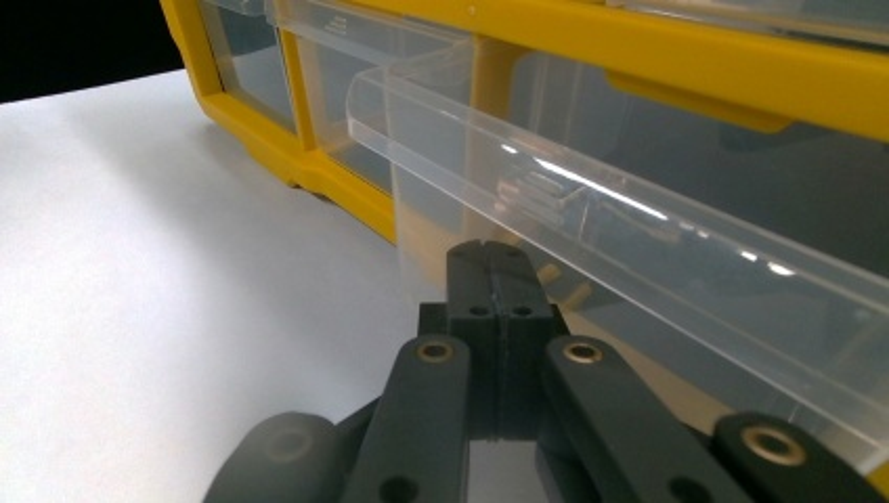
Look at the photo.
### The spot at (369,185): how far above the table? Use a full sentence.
Measured up from the table, the spot at (369,185) is at 2.4cm.

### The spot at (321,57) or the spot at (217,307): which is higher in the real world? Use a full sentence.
The one that's higher is the spot at (321,57).

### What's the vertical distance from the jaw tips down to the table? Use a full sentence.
The tool tip's height over the table is 6.5cm.

